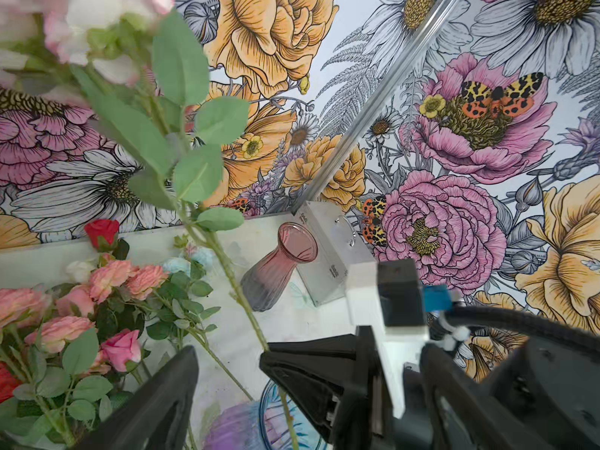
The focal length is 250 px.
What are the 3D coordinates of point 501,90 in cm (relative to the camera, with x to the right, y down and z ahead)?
(48.1, -30.0, 56.5)

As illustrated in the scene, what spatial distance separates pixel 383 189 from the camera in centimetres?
79.8

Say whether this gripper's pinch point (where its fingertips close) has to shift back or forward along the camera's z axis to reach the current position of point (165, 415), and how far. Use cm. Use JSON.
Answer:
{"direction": "back", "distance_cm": 2.0}

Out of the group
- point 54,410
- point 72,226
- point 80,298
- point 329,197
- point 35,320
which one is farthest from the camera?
point 329,197

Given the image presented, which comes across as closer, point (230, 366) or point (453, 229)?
point (230, 366)

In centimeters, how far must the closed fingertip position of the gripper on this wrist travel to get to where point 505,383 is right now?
12.2

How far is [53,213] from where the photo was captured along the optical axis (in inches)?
18.93

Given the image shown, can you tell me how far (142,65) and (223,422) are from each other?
49.3cm

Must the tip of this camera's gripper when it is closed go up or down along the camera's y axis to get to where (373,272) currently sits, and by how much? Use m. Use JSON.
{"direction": "up", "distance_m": 0.020}

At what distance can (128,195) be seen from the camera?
54.0 cm

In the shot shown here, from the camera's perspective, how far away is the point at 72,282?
0.468 metres

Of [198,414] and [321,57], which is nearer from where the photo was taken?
[198,414]

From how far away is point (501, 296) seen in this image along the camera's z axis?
0.620 meters

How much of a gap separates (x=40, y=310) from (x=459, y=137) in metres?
0.883

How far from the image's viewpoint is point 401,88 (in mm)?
722

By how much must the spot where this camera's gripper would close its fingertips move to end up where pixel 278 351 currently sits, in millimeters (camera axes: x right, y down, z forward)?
(-23, 53, 123)

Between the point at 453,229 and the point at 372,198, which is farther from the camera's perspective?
the point at 372,198

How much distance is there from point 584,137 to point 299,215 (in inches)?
26.89

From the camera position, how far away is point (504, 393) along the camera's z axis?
0.446 feet

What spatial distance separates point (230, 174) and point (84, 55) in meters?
0.523

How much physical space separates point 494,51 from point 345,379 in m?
0.756

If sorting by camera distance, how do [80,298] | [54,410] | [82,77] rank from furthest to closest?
[80,298], [54,410], [82,77]

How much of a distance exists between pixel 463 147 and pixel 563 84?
208mm

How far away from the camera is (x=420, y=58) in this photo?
0.674m

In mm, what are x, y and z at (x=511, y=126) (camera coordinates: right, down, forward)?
(500, -219, 562)

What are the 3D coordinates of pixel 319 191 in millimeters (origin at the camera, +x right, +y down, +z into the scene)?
(76, -124, 962)

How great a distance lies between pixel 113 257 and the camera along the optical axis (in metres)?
0.494
